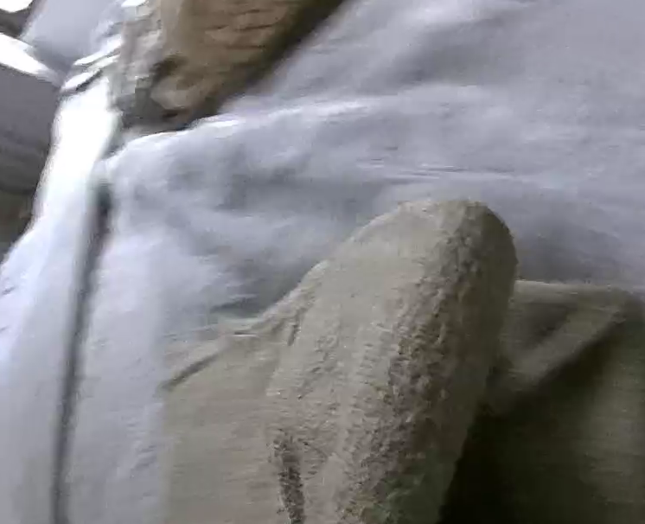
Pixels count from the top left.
1. I want the one farther from the camera, point (500,199) or point (573,361).
point (500,199)
2. closest to cam between point (425,454) and point (217,335)?
point (425,454)
3. Which object lies further away from the lens, point (134,244) or point (463,9)?
point (134,244)
4. How far away does point (392,147) sit from the point where this was shot (cm)?
24.3
5. Quick check: how far is point (573,361) from point (134,244) (cm)?
47.9
